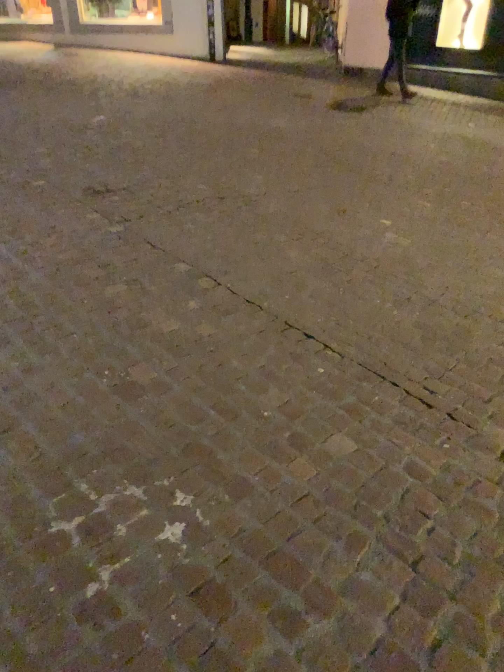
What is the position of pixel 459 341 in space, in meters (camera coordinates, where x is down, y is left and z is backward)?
(0.06, -0.98, -2.61)

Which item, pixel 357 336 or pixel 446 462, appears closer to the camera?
pixel 446 462

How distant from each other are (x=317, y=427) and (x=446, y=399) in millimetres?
582

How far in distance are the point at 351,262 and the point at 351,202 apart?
47.1 inches

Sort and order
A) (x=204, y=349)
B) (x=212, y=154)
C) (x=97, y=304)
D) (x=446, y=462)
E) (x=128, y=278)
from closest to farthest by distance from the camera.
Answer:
(x=446, y=462) < (x=204, y=349) < (x=97, y=304) < (x=128, y=278) < (x=212, y=154)

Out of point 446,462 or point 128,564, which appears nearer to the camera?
point 128,564

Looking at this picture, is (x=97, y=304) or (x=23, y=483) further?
(x=97, y=304)

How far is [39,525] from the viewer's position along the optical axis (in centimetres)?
150

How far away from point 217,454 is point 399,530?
0.60 m

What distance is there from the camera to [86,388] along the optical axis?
79.6 inches

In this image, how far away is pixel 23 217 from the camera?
3.36 m

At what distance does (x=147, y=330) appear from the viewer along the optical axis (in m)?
2.40

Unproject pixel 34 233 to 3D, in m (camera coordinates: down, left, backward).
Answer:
(-0.55, 1.24, -3.18)

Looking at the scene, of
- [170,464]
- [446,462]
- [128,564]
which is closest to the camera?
[128,564]

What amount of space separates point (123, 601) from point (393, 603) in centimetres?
67

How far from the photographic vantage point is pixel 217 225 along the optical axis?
3.58m

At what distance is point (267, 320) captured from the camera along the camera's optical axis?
2605mm

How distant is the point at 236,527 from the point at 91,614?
435 mm

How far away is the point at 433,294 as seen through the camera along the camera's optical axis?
3.06m

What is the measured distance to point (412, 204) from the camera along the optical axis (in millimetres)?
4449

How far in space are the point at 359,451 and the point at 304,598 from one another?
0.61 metres

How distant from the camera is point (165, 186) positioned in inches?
162

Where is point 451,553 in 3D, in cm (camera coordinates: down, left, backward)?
(63, -56, -154)
